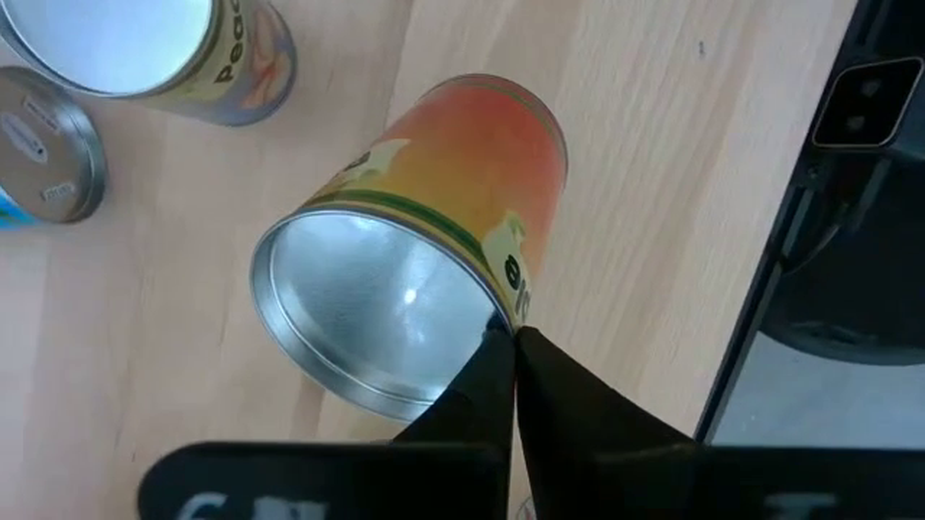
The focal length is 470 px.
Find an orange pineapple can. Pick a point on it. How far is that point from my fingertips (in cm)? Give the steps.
Where the fingertips would meet: pixel (510, 346), depth ≈ 11.0 cm
Orange pineapple can: pixel (399, 262), depth ≈ 12.0 cm
Ahead = object depth - fingertip depth = 12.0 - 11.0 = 1.0 cm
Right of the fingertips ≈ -2.7 cm
Down from the fingertips ≈ -2.0 cm
Straight-line distance = √(ahead² + right² + down²) = √(1.0² + (-2.7)² + (-2.0)²) = 3.5 cm
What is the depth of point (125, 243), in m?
0.247
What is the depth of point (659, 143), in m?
0.219
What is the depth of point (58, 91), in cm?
22.7
